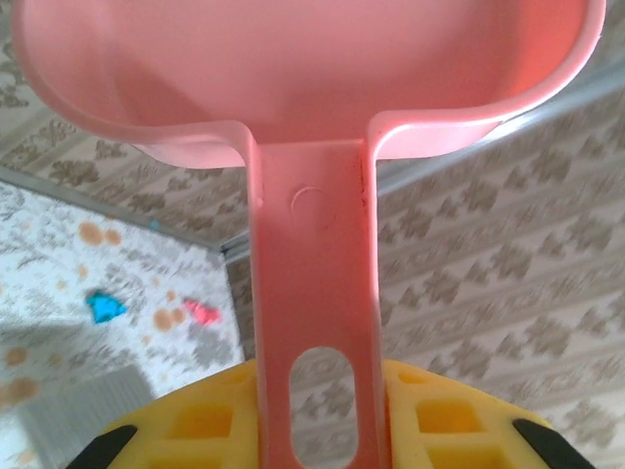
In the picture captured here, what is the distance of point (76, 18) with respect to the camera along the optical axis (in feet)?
0.343

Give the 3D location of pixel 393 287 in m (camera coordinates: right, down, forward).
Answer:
(0.163, 0.107, 0.793)

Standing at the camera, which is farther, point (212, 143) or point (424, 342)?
point (424, 342)

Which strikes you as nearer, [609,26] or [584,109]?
[609,26]

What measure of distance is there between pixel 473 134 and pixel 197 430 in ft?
0.278

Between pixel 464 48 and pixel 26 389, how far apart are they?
1.770 ft

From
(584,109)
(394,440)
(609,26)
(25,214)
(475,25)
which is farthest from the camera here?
(584,109)

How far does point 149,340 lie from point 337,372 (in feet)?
1.219

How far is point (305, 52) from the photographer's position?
11.5cm

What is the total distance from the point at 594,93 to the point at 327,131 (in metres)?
0.834

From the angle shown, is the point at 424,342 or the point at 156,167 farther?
the point at 424,342

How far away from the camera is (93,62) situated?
0.107 m

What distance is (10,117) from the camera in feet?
1.556

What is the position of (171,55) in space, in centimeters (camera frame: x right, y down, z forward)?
(-4.2, -5.3, 11.5)

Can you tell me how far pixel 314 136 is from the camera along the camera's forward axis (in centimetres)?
11.2

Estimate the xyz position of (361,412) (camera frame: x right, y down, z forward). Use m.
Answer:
(0.010, 0.035, 0.076)

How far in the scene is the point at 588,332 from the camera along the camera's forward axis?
0.640 m

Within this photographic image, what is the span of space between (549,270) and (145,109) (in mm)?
747

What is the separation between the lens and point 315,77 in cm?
11.5

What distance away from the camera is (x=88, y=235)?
1.954 ft

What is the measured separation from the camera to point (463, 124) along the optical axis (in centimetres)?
8.0

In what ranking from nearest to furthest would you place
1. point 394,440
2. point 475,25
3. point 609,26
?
point 394,440 → point 475,25 → point 609,26

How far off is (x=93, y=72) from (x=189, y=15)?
32mm
